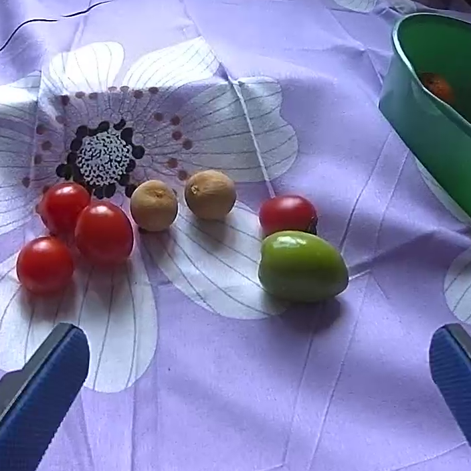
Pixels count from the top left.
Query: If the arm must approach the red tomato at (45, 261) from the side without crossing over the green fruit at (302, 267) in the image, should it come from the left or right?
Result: Left
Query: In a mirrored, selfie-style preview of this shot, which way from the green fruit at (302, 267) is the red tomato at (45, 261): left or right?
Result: Right
